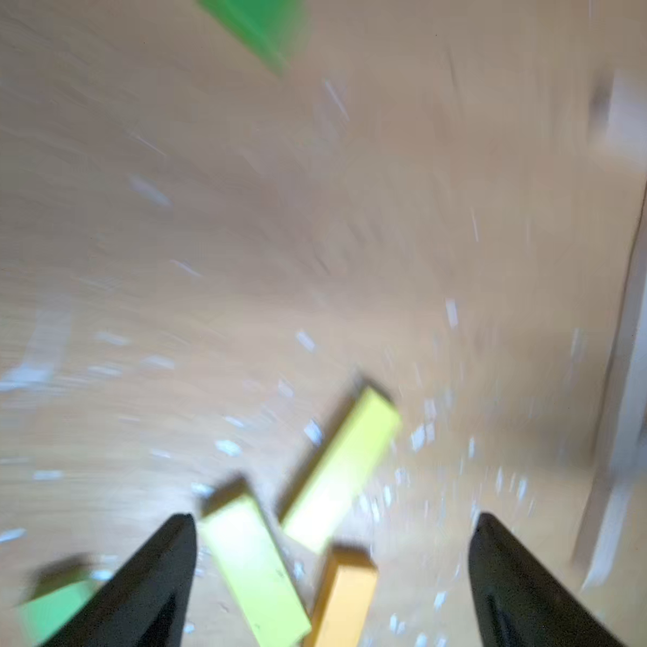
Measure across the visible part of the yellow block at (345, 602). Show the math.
Real span: about 3.2 cm
Edges: (319, 595), (368, 609)
Span in pixels = sqrt((368 - 319)^2 + (609 - 595)^2) = 51 px
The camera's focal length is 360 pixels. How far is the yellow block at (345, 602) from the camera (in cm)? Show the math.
Depth = focal length * real span / span in pixels = 360 * 3.2 / 51 = 22.6 cm
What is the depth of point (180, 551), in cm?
8.7
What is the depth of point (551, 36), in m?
0.245
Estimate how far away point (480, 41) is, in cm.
22.7
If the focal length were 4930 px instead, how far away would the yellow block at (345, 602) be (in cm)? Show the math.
Depth = focal length * real span / span in pixels = 4930 * 3.2 / 51 = 309.3 cm
